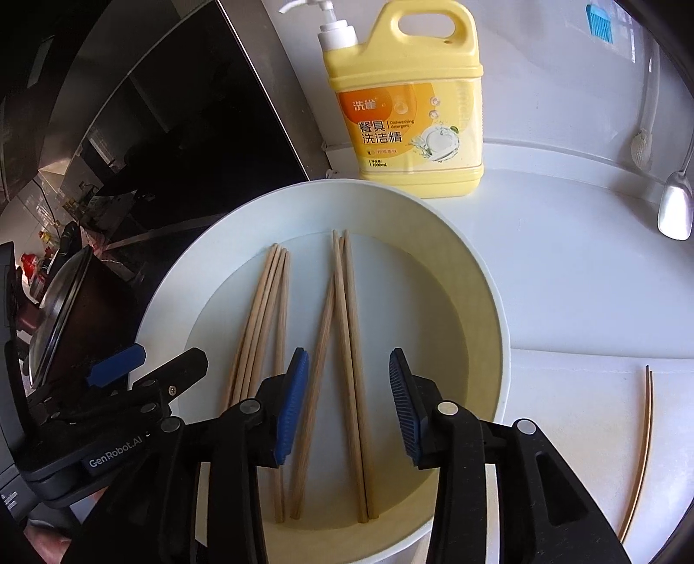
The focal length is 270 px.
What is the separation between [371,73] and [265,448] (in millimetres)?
250

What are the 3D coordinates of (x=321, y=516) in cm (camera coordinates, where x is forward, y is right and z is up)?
(13.4, -1.9, -14.8)

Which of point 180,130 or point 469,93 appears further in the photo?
point 180,130

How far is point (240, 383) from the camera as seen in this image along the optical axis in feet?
0.64

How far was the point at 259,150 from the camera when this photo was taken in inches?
10.50

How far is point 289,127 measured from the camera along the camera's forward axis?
24.9 cm

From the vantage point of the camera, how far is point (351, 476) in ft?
0.48

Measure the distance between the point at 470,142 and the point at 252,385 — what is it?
29.0 centimetres

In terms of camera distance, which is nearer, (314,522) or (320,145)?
(314,522)

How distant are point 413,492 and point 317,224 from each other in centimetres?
23.8

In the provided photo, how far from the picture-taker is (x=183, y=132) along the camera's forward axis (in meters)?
0.24

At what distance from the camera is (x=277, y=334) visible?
0.698 feet

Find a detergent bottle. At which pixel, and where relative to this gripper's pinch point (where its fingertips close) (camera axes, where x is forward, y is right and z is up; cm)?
[412,113], offset (6.0, 5.5, 19.6)

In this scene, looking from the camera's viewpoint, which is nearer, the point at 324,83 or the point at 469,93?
the point at 469,93

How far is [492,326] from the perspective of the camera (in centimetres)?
12.4

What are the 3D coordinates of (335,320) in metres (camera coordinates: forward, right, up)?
(0.209, -0.011, -0.019)

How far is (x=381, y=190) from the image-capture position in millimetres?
191

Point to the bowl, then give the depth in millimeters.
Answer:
(482, 282), 134 millimeters

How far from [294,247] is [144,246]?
0.47 metres
